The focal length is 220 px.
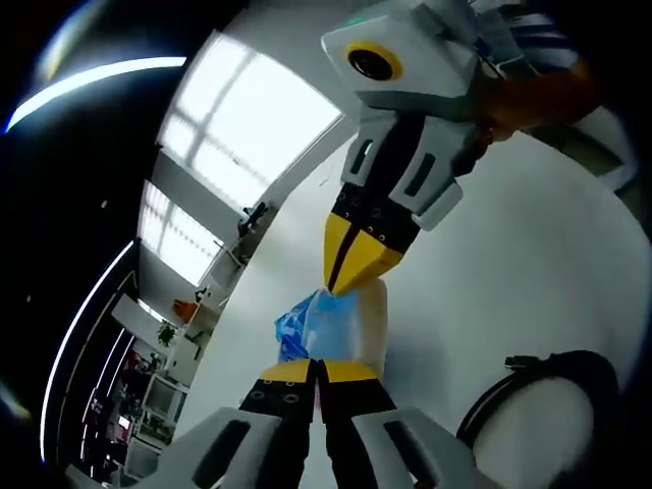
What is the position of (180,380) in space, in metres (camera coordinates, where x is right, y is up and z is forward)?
(-1.889, -1.625, 2.090)

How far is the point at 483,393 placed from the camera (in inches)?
3.87

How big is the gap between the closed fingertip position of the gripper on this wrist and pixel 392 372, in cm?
10.3

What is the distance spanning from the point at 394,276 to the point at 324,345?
0.545 feet

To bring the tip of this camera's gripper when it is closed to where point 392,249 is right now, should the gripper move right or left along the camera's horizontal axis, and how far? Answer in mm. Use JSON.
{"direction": "right", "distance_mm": 40}

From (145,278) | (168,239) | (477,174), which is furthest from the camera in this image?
(145,278)

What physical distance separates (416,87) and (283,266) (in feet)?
1.940

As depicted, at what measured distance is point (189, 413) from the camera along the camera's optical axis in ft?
1.625

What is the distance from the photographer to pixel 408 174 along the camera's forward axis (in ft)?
0.330

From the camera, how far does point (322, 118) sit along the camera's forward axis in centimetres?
174.8

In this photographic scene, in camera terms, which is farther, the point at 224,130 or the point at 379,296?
the point at 224,130

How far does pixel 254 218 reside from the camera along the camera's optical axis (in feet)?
7.269

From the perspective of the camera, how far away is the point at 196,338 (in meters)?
3.059

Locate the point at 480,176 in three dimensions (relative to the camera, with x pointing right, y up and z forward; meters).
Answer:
(0.221, 0.115, 0.224)

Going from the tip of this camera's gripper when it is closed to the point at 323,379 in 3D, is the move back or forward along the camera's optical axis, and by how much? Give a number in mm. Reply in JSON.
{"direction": "back", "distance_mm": 38}

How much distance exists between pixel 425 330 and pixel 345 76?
211 mm

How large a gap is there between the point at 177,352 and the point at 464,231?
11.348ft

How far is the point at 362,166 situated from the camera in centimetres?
12.4

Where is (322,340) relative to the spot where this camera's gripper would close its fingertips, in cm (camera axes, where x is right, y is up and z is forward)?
(0.3, 0.1, 0.0)

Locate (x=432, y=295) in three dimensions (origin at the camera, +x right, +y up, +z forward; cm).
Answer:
(11.2, -3.7, 19.7)

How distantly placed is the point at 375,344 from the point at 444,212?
0.085m

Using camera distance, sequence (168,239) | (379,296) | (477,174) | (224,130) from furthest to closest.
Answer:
(168,239)
(224,130)
(477,174)
(379,296)

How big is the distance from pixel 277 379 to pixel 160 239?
469.7cm

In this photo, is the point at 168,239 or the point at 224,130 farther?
the point at 168,239

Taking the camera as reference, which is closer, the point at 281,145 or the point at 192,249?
the point at 281,145

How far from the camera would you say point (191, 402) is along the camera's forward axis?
1.776 ft

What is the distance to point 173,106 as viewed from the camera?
170.9 centimetres
